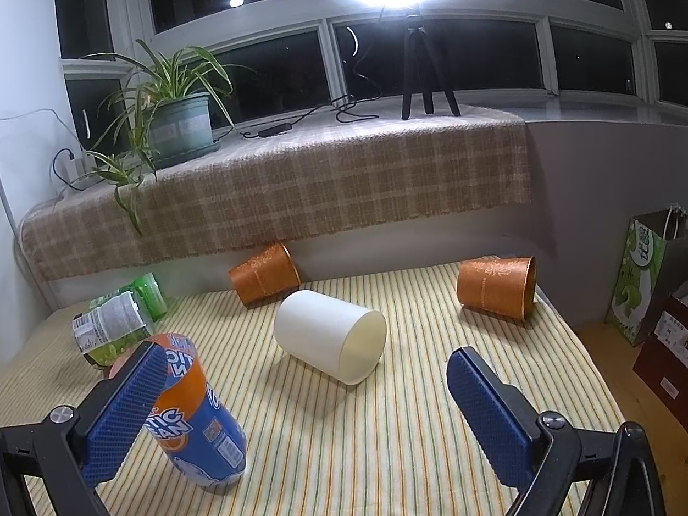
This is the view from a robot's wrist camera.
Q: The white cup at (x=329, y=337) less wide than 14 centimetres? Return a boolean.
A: true
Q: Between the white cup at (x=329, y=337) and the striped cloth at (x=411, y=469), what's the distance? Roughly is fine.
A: 13 centimetres
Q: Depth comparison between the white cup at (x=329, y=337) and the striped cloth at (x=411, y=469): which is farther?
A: the white cup
